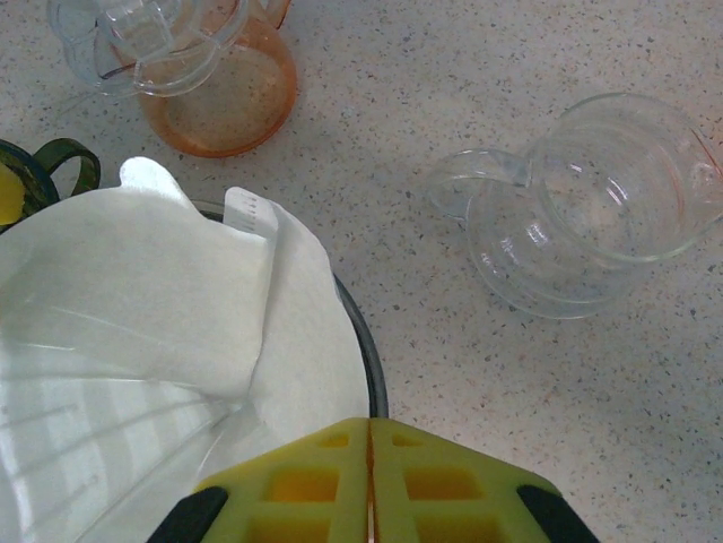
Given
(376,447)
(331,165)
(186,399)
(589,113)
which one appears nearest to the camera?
(376,447)

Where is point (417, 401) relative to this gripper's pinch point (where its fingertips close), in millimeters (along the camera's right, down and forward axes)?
(31, 39, 169)

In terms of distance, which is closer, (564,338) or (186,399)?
(186,399)

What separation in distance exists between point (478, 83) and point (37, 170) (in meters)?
0.268

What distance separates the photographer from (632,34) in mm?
310

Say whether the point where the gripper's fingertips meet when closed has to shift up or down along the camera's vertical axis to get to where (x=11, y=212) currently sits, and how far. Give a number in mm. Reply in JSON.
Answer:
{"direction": "up", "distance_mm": 56}

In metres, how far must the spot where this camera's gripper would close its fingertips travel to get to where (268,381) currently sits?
0.064

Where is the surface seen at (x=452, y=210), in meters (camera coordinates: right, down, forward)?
(0.058, -0.042, 0.286)

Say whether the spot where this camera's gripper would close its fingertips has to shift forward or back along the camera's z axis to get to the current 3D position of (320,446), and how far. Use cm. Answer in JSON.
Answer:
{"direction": "back", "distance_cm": 1.7}

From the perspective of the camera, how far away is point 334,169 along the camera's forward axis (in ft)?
0.965

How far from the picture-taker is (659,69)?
0.304m

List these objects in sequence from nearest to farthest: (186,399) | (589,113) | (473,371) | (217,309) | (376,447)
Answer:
1. (376,447)
2. (217,309)
3. (186,399)
4. (589,113)
5. (473,371)

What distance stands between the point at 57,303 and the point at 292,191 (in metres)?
0.187

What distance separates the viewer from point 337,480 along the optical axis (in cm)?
6.9

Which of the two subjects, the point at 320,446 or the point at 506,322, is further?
the point at 506,322

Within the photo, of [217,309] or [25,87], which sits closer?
[217,309]

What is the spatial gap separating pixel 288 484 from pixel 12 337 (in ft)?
0.321

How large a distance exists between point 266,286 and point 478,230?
19.0cm

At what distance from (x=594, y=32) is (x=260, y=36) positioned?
23.6 cm

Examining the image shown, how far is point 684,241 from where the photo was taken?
0.183 meters

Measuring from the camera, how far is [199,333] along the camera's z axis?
0.140m

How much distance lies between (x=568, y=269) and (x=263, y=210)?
0.225 metres

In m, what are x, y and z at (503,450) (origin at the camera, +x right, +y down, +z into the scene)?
(0.081, 0.101, 0.255)

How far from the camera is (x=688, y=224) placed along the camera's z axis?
0.636 feet

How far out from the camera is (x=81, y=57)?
214 mm

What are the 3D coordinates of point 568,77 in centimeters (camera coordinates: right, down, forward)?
(14.3, -13.8, 30.4)

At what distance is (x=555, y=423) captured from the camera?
258 mm
